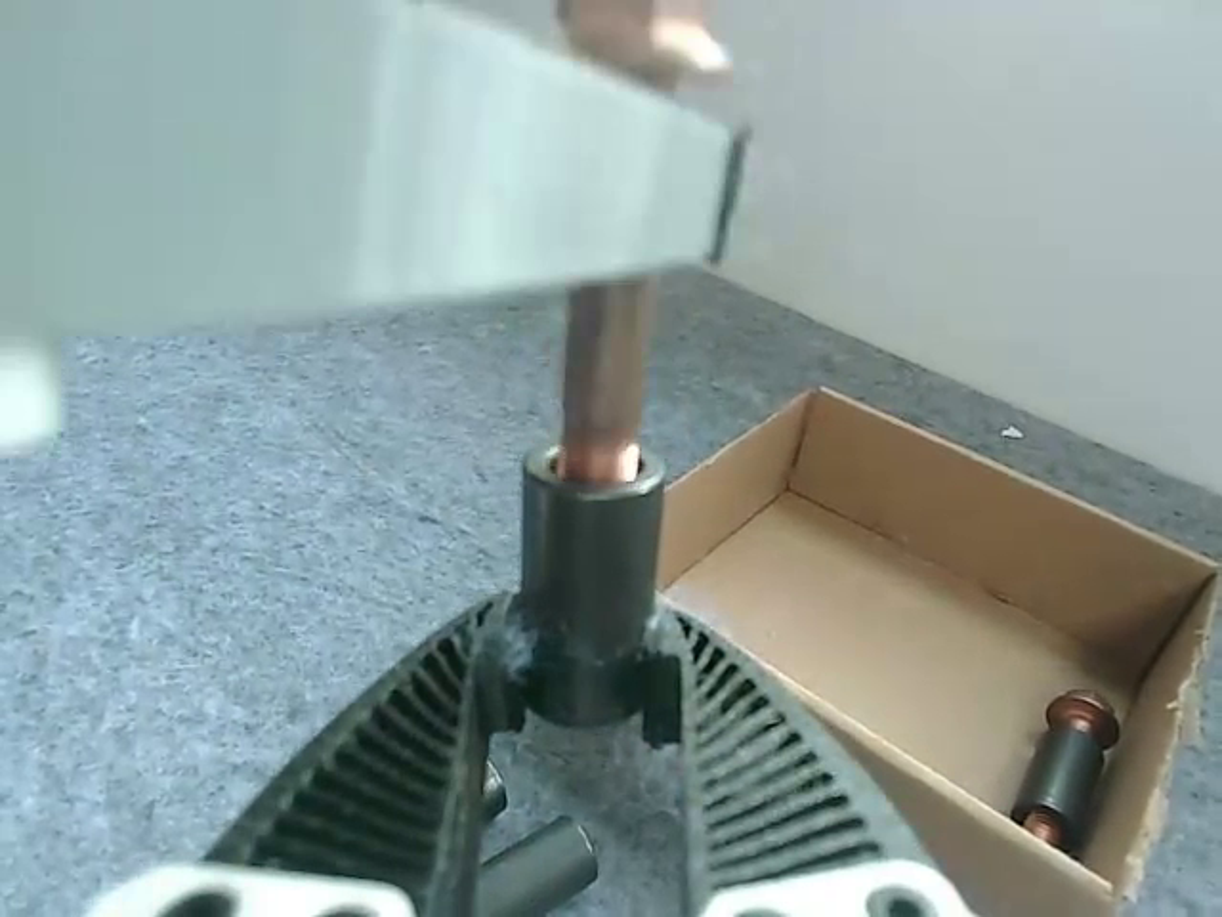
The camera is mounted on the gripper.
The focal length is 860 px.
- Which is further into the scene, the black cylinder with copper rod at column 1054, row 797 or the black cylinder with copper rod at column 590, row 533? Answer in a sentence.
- The black cylinder with copper rod at column 1054, row 797 is farther.
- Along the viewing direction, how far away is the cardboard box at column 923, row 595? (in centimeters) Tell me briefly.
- Roughly 32.7 cm.
